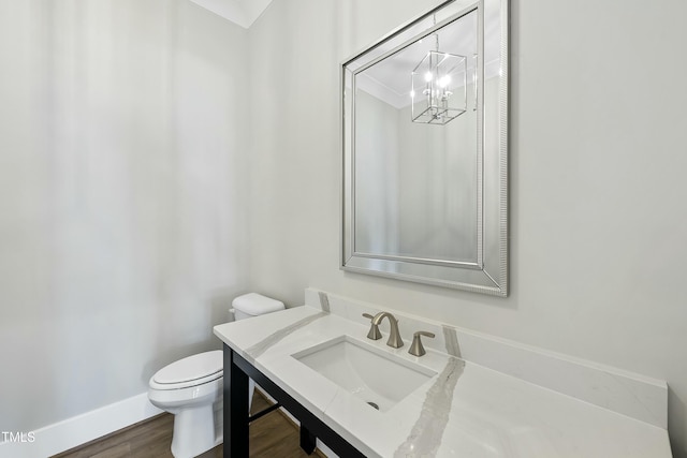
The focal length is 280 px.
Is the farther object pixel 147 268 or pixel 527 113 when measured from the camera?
pixel 147 268

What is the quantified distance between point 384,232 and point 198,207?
1.42 meters

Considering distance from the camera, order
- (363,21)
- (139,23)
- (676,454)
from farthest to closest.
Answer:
(139,23) → (363,21) → (676,454)

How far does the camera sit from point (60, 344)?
1.51m

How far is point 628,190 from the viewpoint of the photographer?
68 cm

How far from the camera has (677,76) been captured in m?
0.62

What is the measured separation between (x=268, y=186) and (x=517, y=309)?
5.34 feet

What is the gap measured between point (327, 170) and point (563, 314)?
1.14 metres

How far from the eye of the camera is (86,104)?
157 cm

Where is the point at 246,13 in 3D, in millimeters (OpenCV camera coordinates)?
(-740, -1642, 2129)

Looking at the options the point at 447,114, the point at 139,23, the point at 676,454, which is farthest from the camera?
the point at 139,23

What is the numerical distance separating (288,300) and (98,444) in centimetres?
127

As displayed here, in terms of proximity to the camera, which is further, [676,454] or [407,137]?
[407,137]

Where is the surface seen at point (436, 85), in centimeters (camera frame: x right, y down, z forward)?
(35, -55, 107)

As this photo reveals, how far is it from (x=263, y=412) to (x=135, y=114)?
6.05 ft

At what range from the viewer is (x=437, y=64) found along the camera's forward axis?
3.46 ft

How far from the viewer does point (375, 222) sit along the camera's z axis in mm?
1282

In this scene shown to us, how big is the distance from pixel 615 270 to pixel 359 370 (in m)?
0.86

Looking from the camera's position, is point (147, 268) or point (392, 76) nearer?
point (392, 76)

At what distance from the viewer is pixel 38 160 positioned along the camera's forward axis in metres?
1.45

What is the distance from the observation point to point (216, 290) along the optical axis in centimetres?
205

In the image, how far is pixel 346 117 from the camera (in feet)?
4.55

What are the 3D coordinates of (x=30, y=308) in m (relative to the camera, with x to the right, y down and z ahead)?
(-1.61, 0.41, 1.43)
